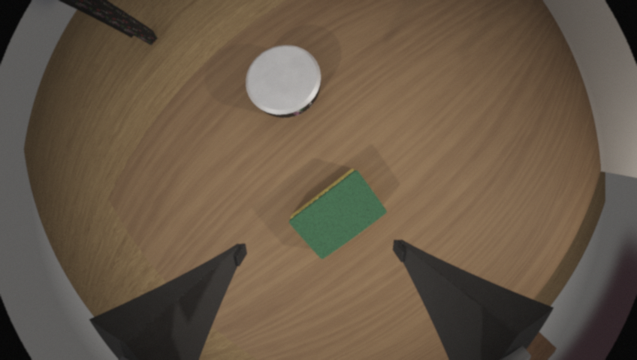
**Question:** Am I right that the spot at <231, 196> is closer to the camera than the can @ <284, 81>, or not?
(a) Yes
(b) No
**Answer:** b

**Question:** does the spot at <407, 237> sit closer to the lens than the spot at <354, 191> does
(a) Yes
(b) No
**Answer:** b

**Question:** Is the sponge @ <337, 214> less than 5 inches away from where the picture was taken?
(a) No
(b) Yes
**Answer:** a

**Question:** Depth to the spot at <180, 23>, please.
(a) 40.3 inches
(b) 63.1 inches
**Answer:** a

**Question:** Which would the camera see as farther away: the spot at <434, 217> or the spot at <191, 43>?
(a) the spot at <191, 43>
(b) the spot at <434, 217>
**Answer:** a

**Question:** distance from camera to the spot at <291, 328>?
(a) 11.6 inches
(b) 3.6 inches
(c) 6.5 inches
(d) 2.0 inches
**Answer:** a

